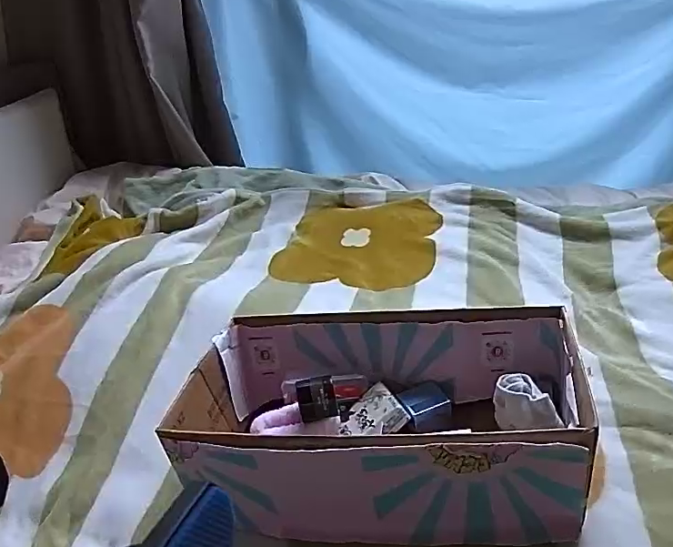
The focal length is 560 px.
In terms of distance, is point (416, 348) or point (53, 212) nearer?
point (416, 348)

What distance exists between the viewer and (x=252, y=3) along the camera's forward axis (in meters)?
1.21

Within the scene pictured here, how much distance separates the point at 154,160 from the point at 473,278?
870 millimetres

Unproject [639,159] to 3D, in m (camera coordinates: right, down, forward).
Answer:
(0.659, -0.270, 1.094)

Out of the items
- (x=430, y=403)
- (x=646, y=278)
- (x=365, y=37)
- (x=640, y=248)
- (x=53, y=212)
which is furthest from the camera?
(x=365, y=37)

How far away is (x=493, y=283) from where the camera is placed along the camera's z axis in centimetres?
69.4

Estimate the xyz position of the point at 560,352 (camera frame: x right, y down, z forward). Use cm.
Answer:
(19.5, 6.8, 45.6)

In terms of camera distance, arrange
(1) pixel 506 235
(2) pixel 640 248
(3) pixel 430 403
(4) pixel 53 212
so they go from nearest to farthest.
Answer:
(3) pixel 430 403
(2) pixel 640 248
(1) pixel 506 235
(4) pixel 53 212

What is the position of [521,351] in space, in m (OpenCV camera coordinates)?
(0.165, 0.070, 0.477)

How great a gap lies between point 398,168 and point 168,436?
1001 mm

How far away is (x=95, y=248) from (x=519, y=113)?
892 mm

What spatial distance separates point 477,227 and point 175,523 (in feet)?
2.58

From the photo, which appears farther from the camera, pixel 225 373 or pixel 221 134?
pixel 221 134

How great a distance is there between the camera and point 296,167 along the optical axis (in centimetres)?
135.5

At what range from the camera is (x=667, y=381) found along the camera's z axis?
46.7 cm

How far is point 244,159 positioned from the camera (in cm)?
138.2

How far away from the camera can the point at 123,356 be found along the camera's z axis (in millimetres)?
627

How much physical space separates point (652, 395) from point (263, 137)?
110.9 cm

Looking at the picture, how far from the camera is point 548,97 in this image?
1110 mm

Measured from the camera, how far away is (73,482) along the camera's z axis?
0.50m

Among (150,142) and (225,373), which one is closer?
(225,373)

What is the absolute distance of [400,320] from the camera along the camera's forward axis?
50.0cm

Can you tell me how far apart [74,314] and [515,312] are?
0.55 meters
